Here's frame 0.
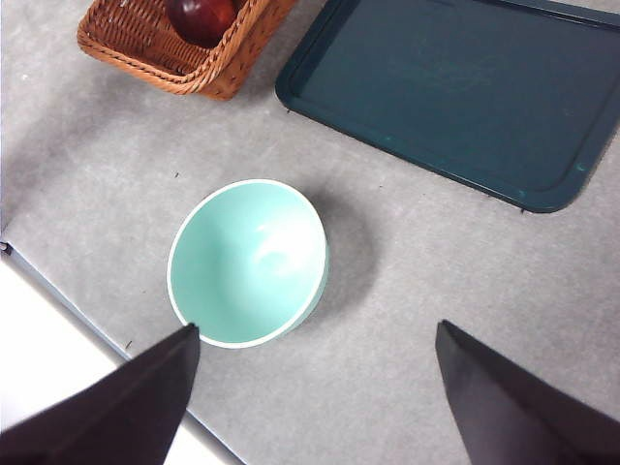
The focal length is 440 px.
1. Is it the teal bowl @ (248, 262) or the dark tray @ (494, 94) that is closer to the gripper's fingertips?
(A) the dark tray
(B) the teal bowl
B
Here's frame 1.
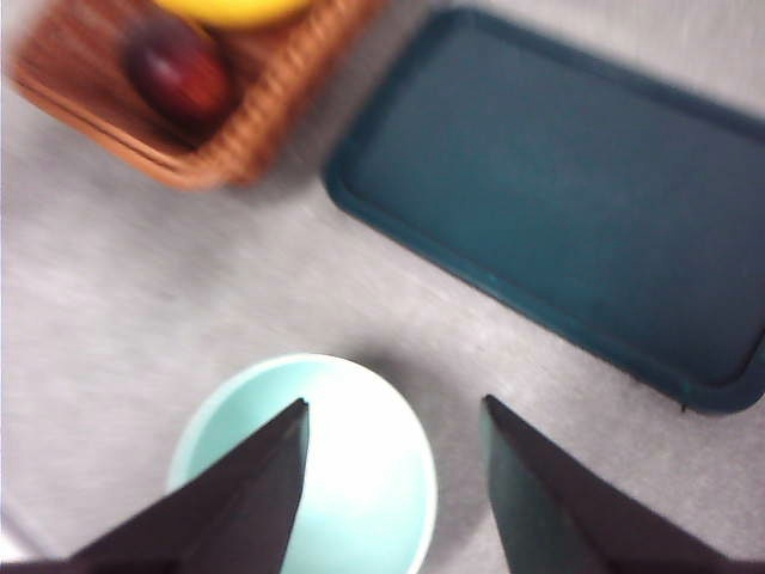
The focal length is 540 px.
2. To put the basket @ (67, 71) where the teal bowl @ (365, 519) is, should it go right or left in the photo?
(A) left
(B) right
B
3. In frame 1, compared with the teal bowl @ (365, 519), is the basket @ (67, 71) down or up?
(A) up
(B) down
A
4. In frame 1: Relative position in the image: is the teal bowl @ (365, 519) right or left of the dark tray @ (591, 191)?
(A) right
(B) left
B
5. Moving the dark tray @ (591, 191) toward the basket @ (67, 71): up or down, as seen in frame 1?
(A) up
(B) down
A
